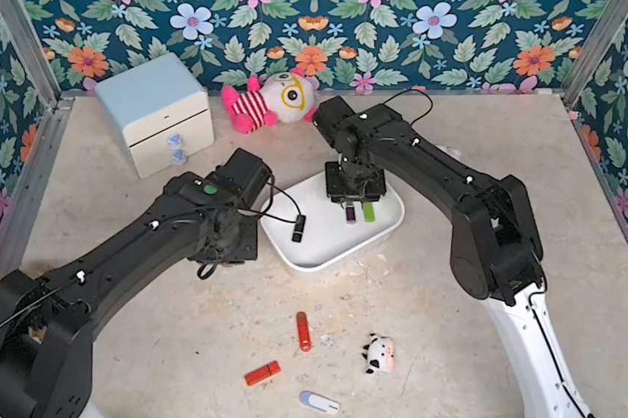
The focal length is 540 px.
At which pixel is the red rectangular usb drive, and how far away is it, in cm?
(270, 369), 84.8 cm
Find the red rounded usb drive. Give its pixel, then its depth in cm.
(302, 318), 90.1 cm
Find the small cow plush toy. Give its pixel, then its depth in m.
(378, 351), 0.846 m
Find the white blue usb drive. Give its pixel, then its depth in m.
(308, 396), 0.823 m
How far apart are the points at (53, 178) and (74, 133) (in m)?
0.12
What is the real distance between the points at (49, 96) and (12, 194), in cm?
24.9
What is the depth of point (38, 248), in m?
0.99
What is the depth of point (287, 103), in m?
1.12
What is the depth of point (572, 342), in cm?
87.8
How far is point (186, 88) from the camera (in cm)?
102.5
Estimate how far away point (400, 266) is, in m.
0.97
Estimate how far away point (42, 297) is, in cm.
47.0
